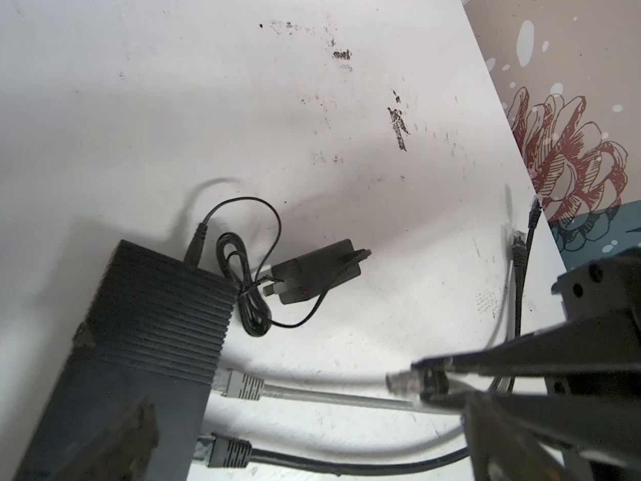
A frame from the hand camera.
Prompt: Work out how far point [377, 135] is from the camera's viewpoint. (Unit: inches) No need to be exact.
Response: 13 inches

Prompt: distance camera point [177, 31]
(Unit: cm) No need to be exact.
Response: 23 centimeters

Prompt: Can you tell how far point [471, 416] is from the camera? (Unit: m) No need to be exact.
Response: 0.10 meters

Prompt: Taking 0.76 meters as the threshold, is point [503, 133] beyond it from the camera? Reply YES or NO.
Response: NO

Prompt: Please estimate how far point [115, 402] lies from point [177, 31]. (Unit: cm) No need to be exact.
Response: 22 centimeters

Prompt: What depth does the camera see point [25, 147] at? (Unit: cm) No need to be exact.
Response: 17 centimeters

